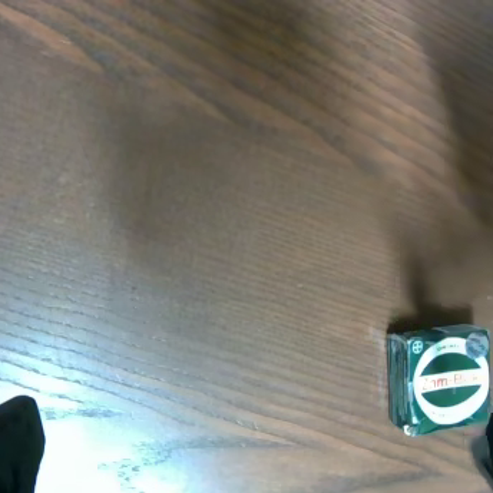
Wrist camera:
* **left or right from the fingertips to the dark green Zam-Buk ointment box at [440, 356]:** Right.
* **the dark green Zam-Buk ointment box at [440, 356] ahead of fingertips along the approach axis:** 0.16 m.
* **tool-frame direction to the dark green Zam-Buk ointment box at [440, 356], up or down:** Down.
